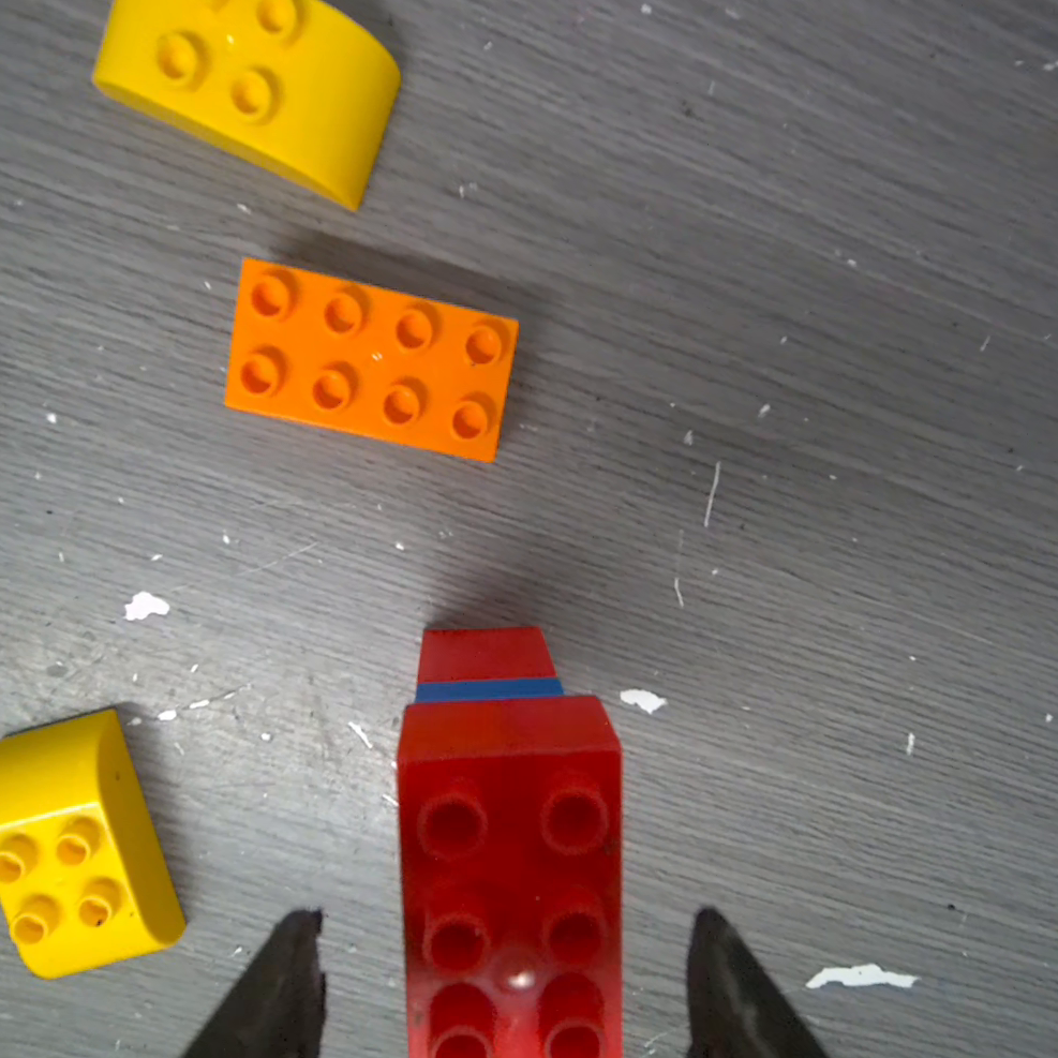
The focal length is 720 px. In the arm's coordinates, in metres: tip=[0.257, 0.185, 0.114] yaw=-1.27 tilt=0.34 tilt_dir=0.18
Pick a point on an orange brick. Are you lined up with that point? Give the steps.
Orange brick: pixel (356, 359)
Where the gripper would land: (520, 935)
Error right in the picture ~ -0.034 m
Error up in the picture ~ 0.077 m
Picture right, in the arm's axes = (cos(yaw), sin(yaw)) = (cos(-1.27), sin(-1.27)) = (0.296, -0.955)
Picture up, in the arm's axes = (-sin(yaw), cos(yaw)) = (0.955, 0.296)
Move = error right * picture right + error up * picture up = -0.034 * (0.296, -0.955) + 0.077 * (0.955, 0.296) = (0.063, 0.055) m
Goal = tip + move = (0.257, 0.185) + (0.063, 0.055) = (0.320, 0.240) m
Length of the move = sqrt(0.063**2 + 0.055**2) = 0.084 m
Lined up (within 0.02 m)? 0.084 >= 0.02, so no
